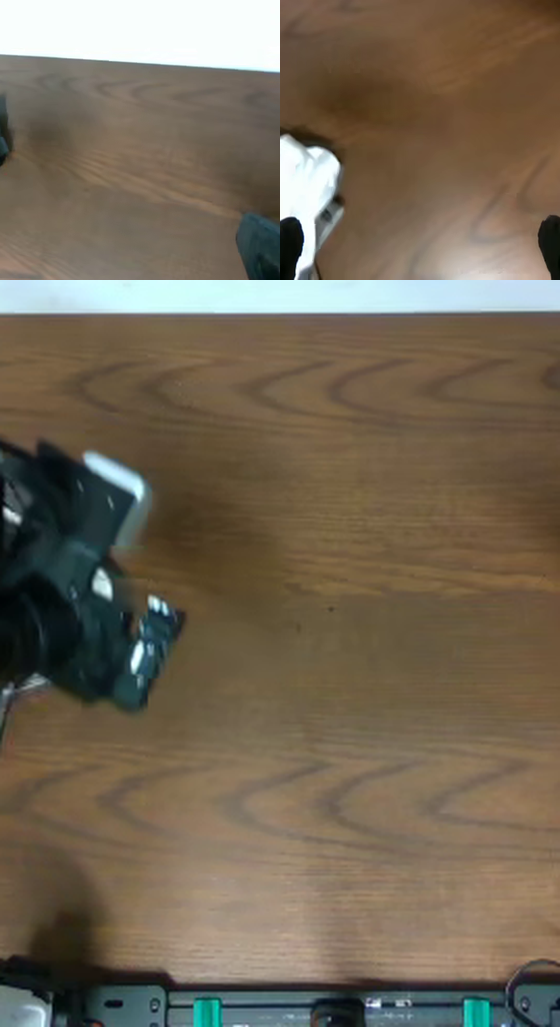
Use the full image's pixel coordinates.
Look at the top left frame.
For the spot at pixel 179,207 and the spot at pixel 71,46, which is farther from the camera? The spot at pixel 71,46.
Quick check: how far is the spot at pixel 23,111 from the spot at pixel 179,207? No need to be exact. About 0.45 metres.
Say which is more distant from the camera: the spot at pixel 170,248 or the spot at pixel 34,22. The spot at pixel 34,22.
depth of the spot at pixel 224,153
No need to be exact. About 0.50 metres.
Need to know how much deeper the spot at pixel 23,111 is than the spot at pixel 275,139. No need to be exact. About 0.14 metres.
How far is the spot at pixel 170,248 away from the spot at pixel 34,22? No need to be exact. About 0.65 metres.
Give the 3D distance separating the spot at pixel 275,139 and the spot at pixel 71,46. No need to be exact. About 0.55 metres.
